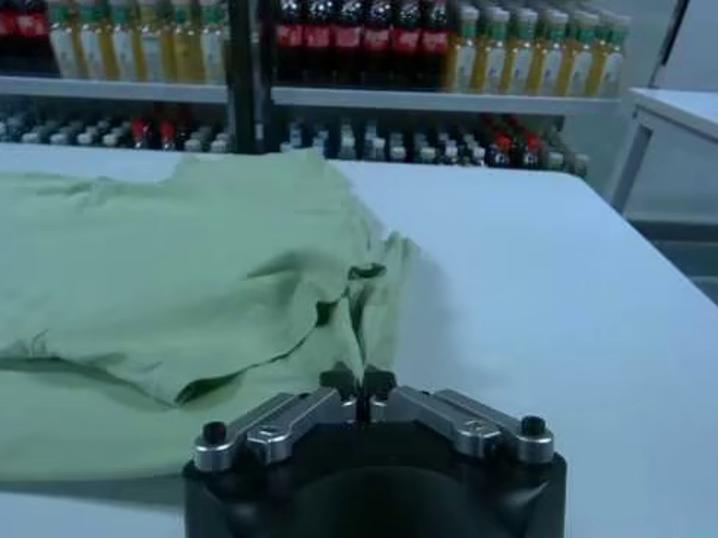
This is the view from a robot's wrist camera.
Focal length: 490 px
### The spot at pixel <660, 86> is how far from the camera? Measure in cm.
113 cm or so.

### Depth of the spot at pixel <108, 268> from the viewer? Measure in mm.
Roughly 332 mm from the viewpoint.

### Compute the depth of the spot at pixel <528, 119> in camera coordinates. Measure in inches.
Maybe 59 in.

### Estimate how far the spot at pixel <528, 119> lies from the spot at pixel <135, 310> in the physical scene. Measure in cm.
I get 145 cm.

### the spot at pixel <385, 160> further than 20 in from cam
yep

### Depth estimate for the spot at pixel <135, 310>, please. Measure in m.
Roughly 0.28 m from the viewpoint.

